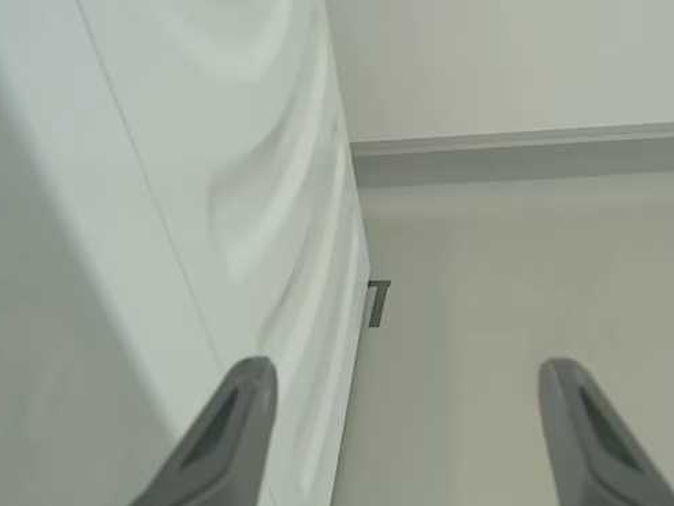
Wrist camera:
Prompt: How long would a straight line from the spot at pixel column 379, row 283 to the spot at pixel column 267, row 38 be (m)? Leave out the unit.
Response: 0.398

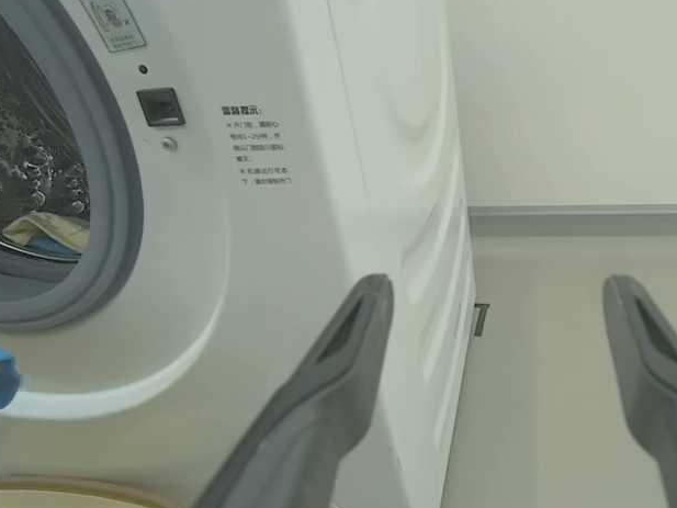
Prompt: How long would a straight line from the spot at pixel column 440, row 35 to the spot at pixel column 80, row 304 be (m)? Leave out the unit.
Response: 0.446

